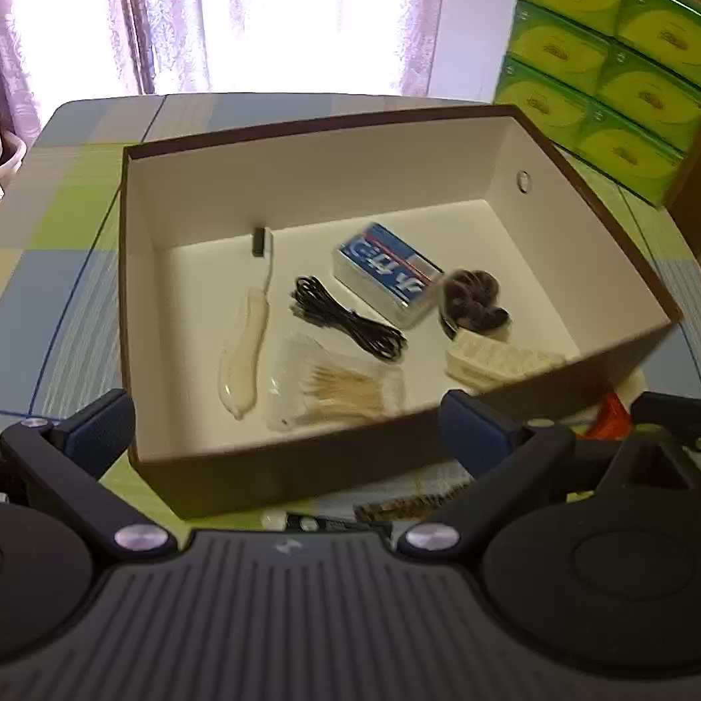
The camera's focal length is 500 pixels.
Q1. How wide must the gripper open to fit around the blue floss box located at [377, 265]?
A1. About 2.3 in

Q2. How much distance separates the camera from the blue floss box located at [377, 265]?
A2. About 15.2 in

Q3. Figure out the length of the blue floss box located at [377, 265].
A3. About 3.3 in

